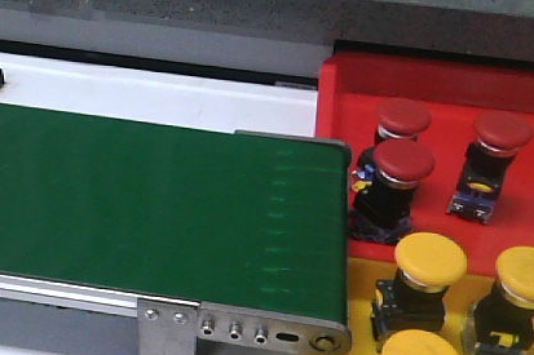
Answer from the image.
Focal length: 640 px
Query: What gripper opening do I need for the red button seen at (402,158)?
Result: 3.7 centimeters
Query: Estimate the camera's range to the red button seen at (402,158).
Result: 40.6 centimeters
